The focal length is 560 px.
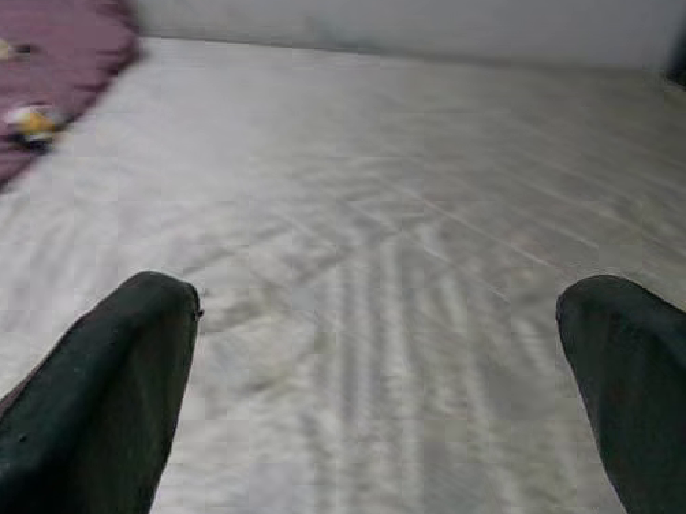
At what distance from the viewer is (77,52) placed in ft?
3.45

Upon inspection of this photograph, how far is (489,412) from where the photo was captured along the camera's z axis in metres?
0.52

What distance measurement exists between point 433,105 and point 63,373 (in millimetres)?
1089

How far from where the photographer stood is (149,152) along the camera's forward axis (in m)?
0.86

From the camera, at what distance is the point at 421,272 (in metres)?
0.68

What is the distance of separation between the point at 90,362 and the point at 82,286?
0.61m

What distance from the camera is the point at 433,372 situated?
0.56 m

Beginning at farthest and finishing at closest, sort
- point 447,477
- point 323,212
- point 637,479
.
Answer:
point 323,212, point 447,477, point 637,479

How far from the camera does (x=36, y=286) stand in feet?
2.00

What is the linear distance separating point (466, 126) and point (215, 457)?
30.31 inches

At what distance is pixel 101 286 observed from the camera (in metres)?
0.62

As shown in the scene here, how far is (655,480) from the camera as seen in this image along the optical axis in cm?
7.8

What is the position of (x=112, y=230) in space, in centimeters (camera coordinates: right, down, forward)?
(-29.1, -3.3, 69.7)

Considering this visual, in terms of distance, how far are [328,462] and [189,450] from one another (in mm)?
118

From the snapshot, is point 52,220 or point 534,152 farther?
point 534,152

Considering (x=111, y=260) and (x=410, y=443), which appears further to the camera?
(x=111, y=260)

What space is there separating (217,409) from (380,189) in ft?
1.43

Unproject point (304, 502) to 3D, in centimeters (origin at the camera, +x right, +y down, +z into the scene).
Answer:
(-3.1, 19.4, 43.7)

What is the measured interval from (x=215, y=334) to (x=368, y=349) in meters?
0.16

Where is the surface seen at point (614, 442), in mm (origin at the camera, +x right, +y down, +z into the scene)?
(43, 30, 89)

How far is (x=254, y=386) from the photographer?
0.52 meters

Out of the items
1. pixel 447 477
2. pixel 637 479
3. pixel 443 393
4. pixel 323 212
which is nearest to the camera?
pixel 637 479
